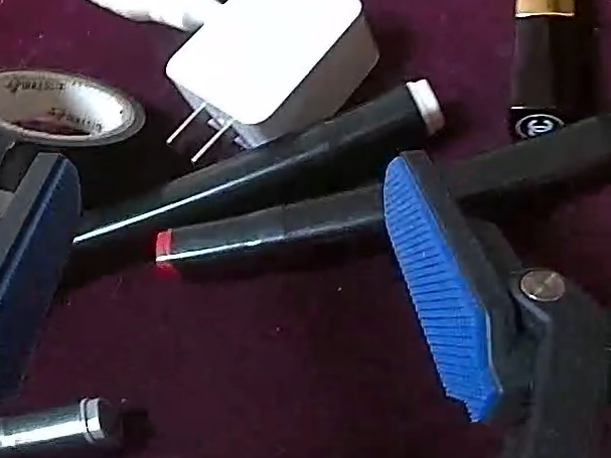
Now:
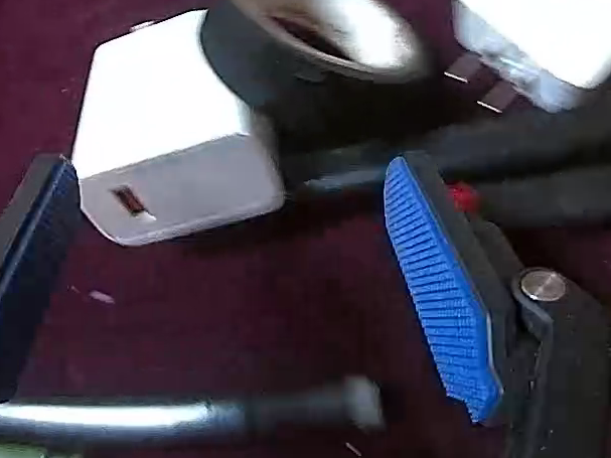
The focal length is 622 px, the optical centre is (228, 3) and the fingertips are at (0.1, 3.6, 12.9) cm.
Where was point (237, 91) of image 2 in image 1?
out of view
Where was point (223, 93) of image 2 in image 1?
out of view
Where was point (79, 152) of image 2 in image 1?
out of view
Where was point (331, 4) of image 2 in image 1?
[79, 102]
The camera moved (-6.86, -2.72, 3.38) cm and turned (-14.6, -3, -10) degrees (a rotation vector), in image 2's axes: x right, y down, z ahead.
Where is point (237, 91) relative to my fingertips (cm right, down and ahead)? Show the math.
Same point in image 1: out of view, so can't triangulate
Estimated depth ≈ 13.8 cm
Right of the camera = (x − centre x) × depth / focal length = (237 − 228) × 13.8 / 622 = 0.2 cm
Down from the camera = (y − centre y) × depth / focal length = (91 − 3) × 13.8 / 622 = 2.0 cm
From the fingertips = (right, down, depth) − fingertips = (0.2, 2.0, 13.8) − (0.1, 3.6, 12.9) = (0.1, -1.6, 0.9) cm
Between the fingers? maybe
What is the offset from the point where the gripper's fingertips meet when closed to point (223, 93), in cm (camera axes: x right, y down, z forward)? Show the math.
Same point in image 1: out of view, so can't triangulate
Estimated depth ≈ 14.1 cm
Right of the camera = (x − centre x) × depth / focal length = (223 − 228) × 14.1 / 622 = -0.1 cm
Down from the camera = (y − centre y) × depth / focal length = (93 − 3) × 14.1 / 622 = 2.0 cm
From the fingertips = (right, down, depth) − fingertips = (-0.1, 2.0, 14.1) − (0.1, 3.6, 12.9) = (-0.2, -1.6, 1.2) cm
Between the fingers? no
